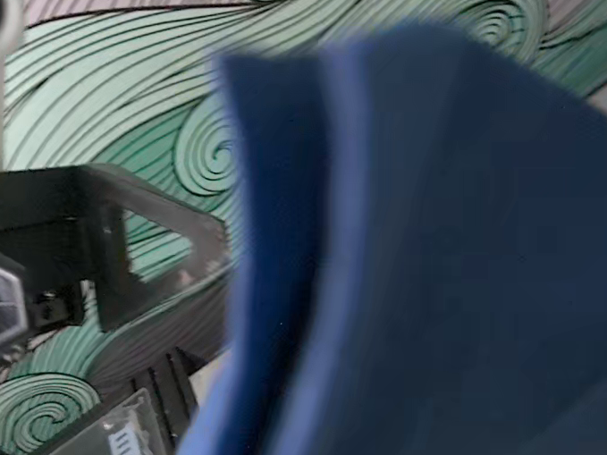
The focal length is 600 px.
Camera-to-point column 126, row 409 range? Roughly is fine. Don't use digits.
twenty-nine inches
Is it the case that point column 109, row 320 lies farther from the camera than point column 148, row 159?
no
Tell me how far into the scene point column 35, row 411 sits, measured from the camera. Roughly is fine. Don't use digits.
twenty-nine inches
i need the depth for point column 89, row 50
Roughly is fine. Don't use digits.
twenty-two inches
In this picture, how far from the camera is point column 162, row 45? Roughly is fine. Don't use digits.
twenty-three inches
is point column 355, row 21 further away than 50 inches from cam
no
